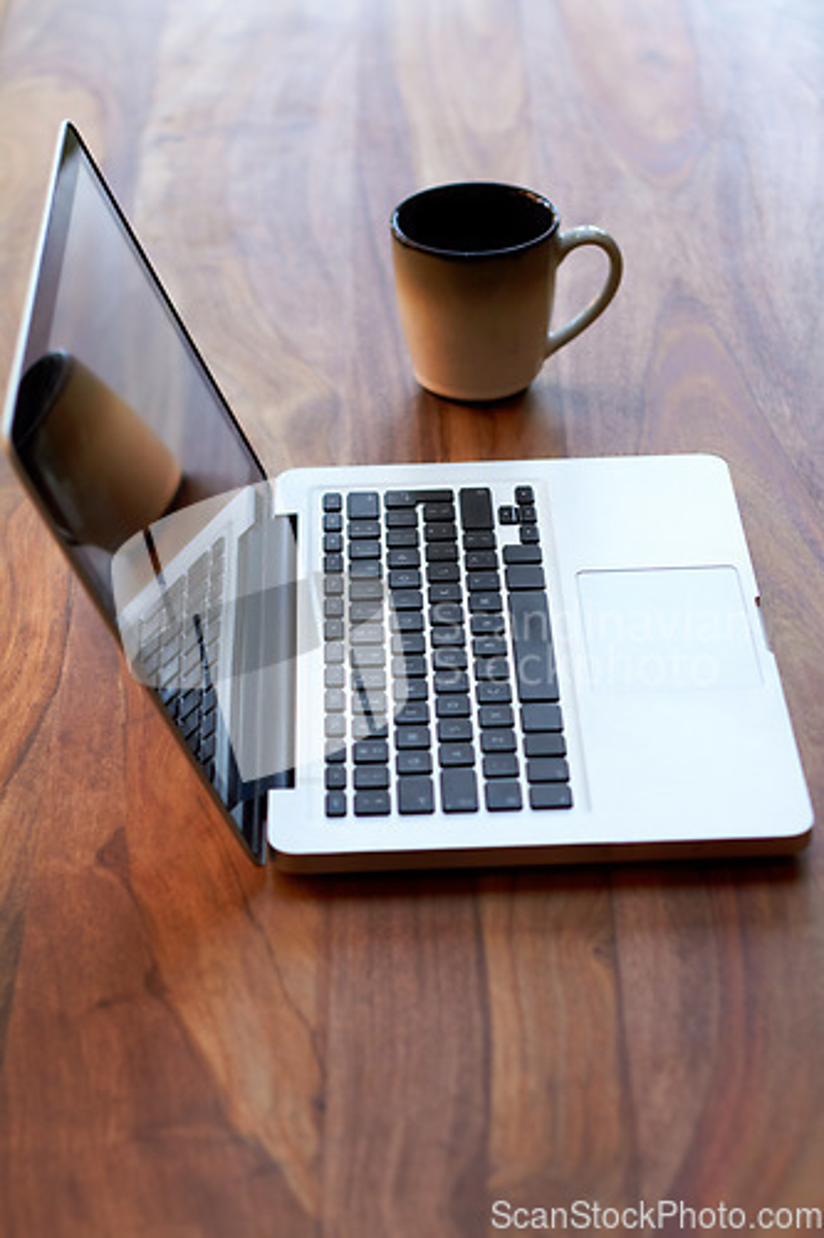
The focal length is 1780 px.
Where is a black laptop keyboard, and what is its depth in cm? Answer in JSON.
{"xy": [439, 657], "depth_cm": 104.8}
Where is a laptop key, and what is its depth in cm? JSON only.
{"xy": [533, 647], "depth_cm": 105.2}
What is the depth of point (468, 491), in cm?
114.7
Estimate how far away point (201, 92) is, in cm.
153.3
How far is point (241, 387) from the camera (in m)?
1.260
